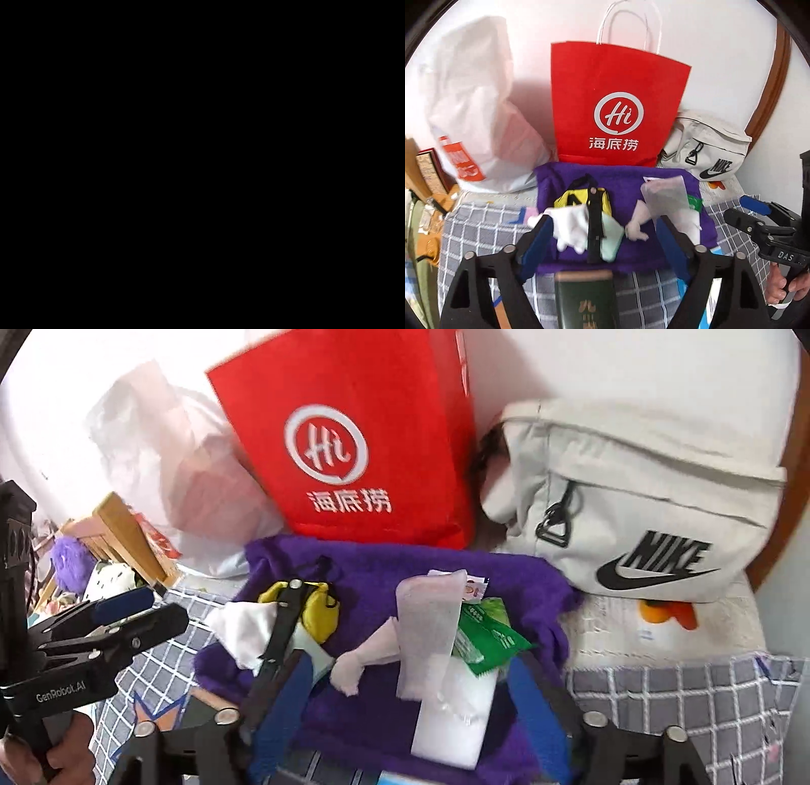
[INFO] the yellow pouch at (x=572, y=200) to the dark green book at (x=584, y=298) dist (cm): 17.6
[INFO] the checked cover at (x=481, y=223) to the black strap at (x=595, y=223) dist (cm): 23.6
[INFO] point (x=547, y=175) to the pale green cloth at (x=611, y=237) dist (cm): 16.5
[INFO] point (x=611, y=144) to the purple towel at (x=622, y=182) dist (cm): 9.0
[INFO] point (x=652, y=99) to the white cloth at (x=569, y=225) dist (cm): 23.9
